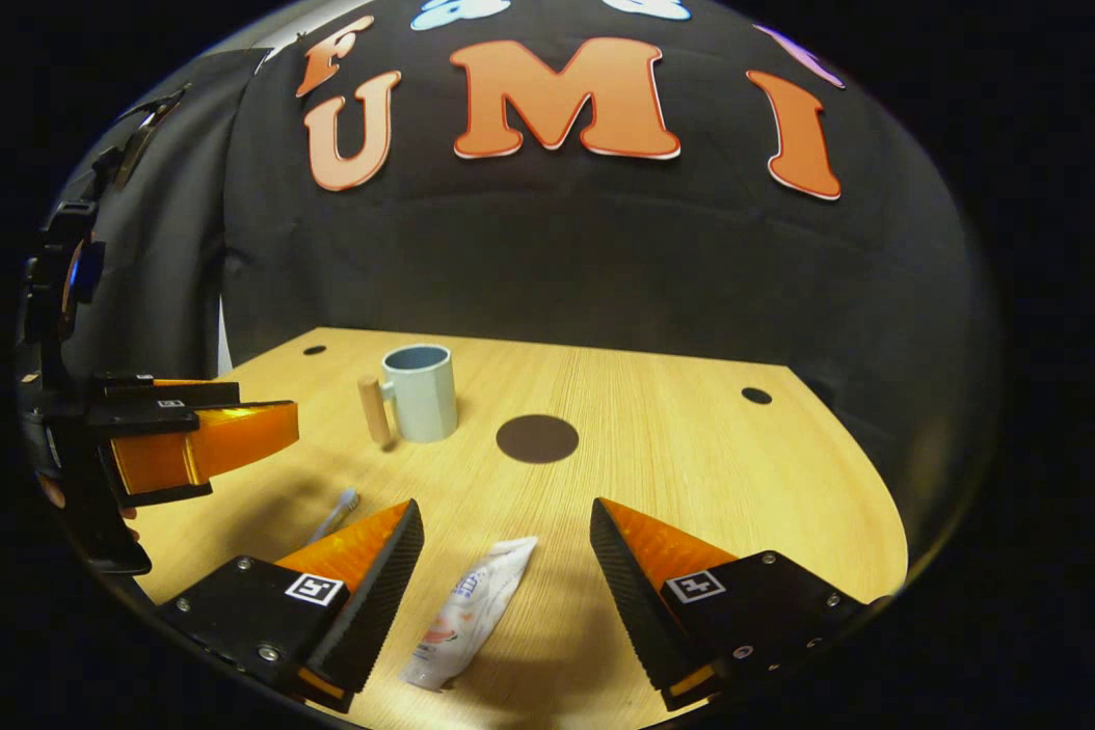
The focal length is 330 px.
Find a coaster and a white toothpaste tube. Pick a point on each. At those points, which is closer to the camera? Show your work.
Coaster: at (537, 437), depth ~ 34.4 cm
White toothpaste tube: at (470, 611), depth ~ 15.2 cm
Comparison: 15.2 < 34.4
Closer to the camera: white toothpaste tube
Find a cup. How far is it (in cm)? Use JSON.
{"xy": [422, 391], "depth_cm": 31.2}
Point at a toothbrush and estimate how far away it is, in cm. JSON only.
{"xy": [336, 517], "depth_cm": 22.8}
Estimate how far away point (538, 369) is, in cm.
50.6
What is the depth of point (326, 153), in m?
0.510
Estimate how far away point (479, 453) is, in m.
0.324
